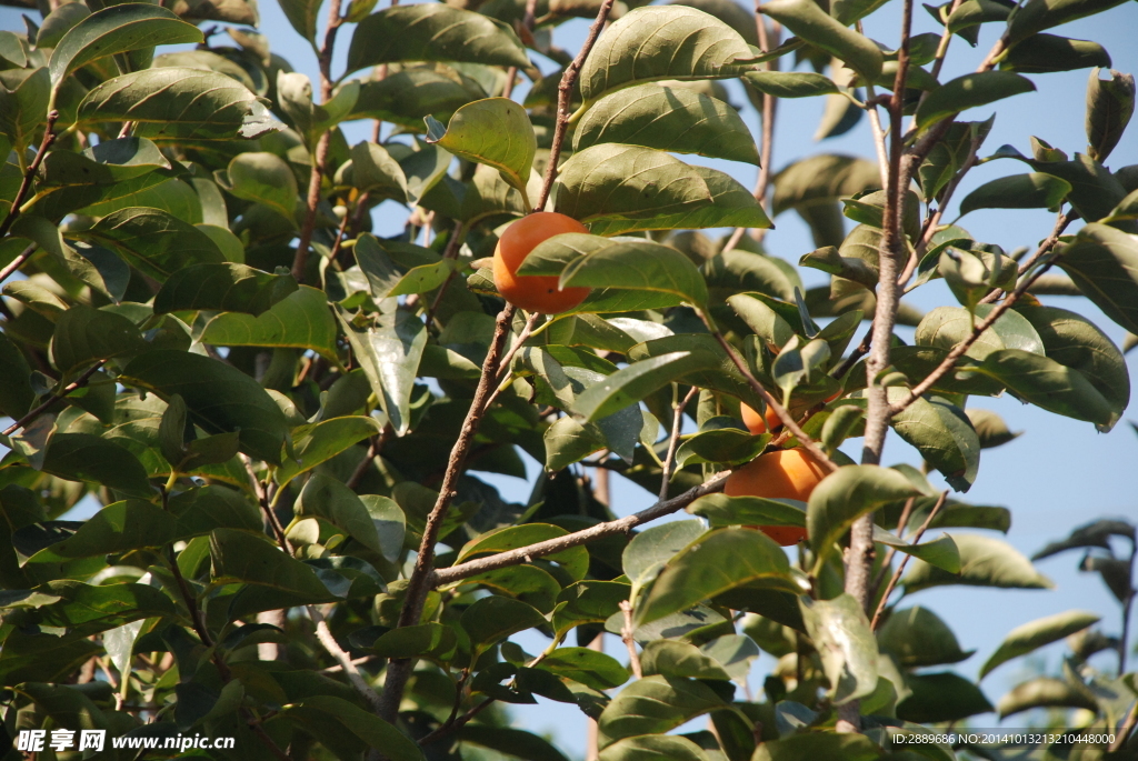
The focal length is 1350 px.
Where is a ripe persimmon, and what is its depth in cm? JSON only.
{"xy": [518, 252], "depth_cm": 86.9}
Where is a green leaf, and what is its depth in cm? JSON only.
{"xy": [650, 191], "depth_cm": 88.3}
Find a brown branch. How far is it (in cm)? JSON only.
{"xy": [438, 516], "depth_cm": 95.8}
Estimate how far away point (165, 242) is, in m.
1.128
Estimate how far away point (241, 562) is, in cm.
98.2
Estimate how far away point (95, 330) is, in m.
1.006
